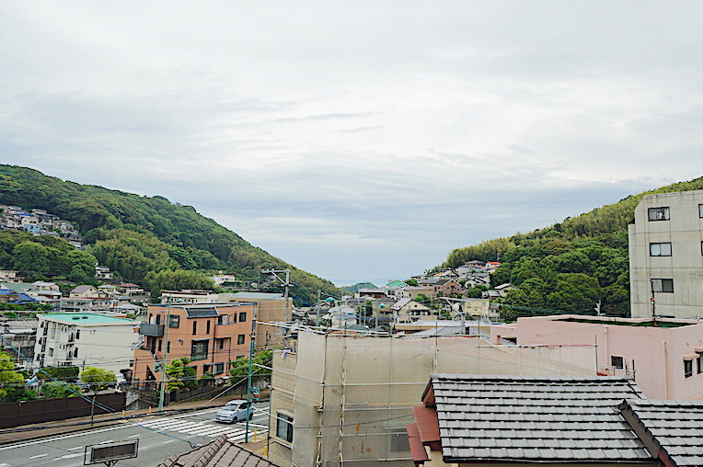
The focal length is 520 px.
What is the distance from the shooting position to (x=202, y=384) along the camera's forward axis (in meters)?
38.3

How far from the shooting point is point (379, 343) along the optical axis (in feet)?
51.8

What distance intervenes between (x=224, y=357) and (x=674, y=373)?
34233mm

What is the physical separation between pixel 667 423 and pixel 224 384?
1475 inches

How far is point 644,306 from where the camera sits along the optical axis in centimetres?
2855

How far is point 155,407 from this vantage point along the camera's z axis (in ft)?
114

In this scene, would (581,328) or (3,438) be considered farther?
(3,438)

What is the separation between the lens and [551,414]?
18.8ft

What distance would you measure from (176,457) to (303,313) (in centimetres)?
4461

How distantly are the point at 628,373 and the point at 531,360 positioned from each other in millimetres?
5189

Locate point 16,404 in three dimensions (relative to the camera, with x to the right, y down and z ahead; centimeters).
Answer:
(-1544, 792, 2706)

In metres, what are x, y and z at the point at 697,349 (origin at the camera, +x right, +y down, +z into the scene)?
(14.34, 4.84, 20.08)

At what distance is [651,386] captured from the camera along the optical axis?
1860 cm

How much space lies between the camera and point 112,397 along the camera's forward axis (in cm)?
3184

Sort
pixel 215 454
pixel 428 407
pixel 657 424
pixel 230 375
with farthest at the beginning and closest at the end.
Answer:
1. pixel 230 375
2. pixel 215 454
3. pixel 428 407
4. pixel 657 424

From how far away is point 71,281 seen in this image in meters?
84.1

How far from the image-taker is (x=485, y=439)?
5.34 m

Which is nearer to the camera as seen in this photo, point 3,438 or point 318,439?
point 318,439

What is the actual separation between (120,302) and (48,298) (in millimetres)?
7807

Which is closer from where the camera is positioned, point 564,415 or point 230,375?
point 564,415

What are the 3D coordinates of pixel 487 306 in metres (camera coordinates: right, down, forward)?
(16.23, 8.56, 59.67)

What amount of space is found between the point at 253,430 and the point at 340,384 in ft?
43.3

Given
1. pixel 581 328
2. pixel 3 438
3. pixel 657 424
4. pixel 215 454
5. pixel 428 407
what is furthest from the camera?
pixel 3 438
